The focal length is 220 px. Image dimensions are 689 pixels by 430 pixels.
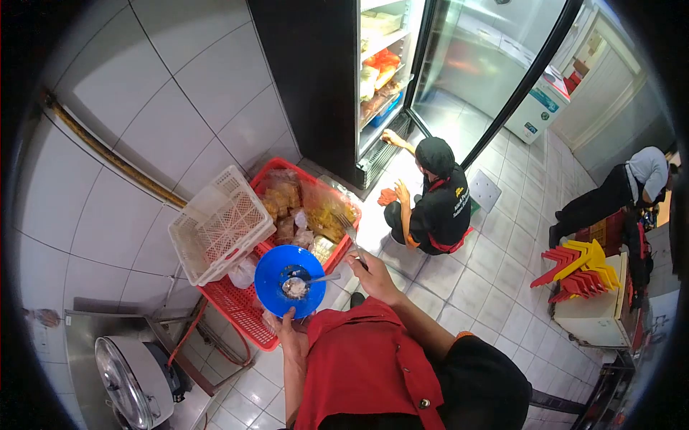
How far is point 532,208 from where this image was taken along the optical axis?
1577mm

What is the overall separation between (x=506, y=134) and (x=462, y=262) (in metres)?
1.609

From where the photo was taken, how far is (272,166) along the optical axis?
1105 mm

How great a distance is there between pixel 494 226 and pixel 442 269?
620 millimetres

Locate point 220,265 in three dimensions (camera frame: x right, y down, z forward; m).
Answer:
(-0.550, 0.181, 0.813)

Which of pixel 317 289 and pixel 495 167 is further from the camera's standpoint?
pixel 495 167

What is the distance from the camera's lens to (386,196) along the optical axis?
157.3 cm

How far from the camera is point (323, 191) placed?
42.78 inches

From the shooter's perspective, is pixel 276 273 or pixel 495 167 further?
pixel 495 167

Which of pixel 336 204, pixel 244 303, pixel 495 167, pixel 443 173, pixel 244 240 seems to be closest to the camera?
pixel 244 240

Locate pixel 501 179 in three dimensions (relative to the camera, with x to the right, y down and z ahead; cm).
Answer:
(140.8, -41.2, 166.7)

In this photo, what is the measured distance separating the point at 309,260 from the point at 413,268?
1.150m

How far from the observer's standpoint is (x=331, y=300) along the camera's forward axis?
140.7cm

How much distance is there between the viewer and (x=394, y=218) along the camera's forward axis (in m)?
1.231

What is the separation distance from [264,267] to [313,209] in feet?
2.379

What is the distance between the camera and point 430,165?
0.918 meters

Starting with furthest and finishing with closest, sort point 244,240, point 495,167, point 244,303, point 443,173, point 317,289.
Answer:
point 495,167 → point 244,303 → point 443,173 → point 244,240 → point 317,289

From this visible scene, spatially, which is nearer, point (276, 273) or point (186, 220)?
point (276, 273)

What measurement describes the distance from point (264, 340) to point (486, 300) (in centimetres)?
152.4

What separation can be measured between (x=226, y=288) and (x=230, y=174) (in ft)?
2.334

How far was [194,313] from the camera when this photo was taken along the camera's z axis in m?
1.278

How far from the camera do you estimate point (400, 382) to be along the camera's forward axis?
0.224 meters

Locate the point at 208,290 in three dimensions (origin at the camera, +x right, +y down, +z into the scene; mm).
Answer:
(-883, 418, 1130)
